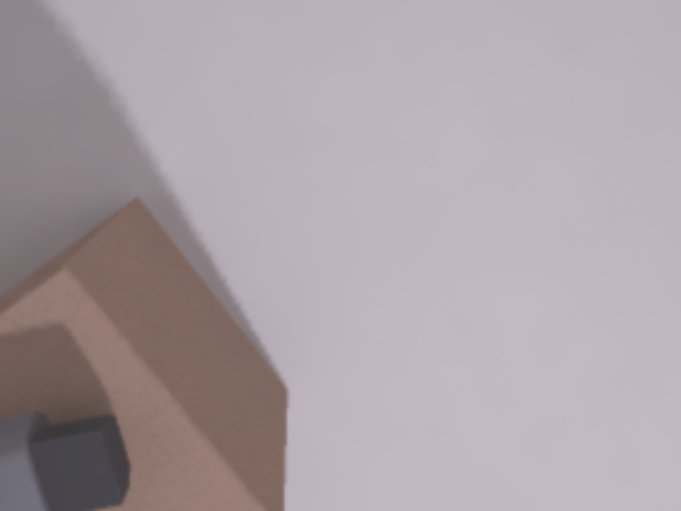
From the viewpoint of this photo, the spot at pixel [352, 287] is 26.7 cm away.
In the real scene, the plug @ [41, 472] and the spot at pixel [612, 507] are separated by 20.8 cm, point to point.
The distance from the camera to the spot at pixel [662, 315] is 27.5 cm.
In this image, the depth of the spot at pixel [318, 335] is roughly 27.1 cm.
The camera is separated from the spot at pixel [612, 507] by 29.3 cm.
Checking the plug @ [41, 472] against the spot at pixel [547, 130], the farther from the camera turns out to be the spot at pixel [547, 130].
